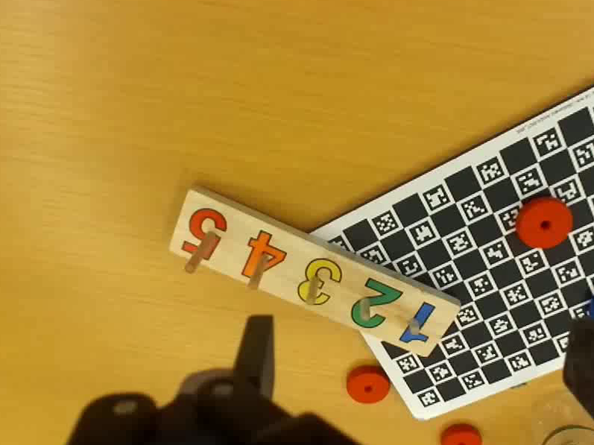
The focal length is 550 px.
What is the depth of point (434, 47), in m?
0.341
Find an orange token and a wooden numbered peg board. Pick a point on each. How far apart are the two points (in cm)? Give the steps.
Orange token: pixel (543, 221), depth ≈ 37.8 cm
Wooden numbered peg board: pixel (351, 280), depth ≈ 40.1 cm
Offset across the image ≈ 13.8 cm
Depth offset = 40.1 − 37.8 = 2.3 cm
Distance = √(offset across the image² + depth offset²) = √(13.8² + 2.3²) = 14.0 cm
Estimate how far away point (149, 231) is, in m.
0.408
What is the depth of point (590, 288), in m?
0.408
